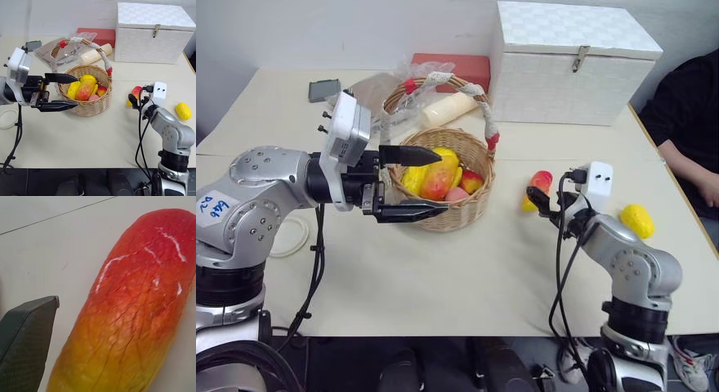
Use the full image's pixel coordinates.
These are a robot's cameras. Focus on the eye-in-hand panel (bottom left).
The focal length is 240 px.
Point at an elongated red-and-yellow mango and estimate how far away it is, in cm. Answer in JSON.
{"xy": [129, 315], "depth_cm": 9.5}
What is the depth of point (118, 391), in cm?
9.1
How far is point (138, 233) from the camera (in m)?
0.121
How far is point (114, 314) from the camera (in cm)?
9.6
